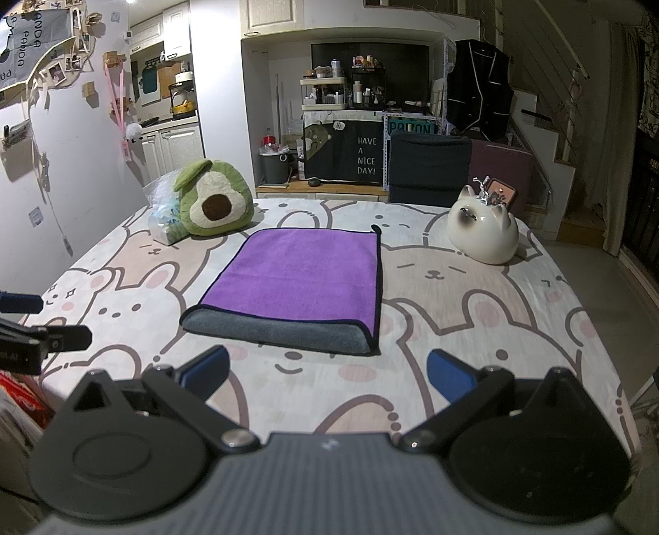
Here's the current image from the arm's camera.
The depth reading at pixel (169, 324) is 45.0cm.
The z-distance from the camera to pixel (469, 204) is 56.2cm.
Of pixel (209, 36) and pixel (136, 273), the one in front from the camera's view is pixel (136, 273).
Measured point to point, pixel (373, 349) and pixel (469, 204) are 36.9cm apart.
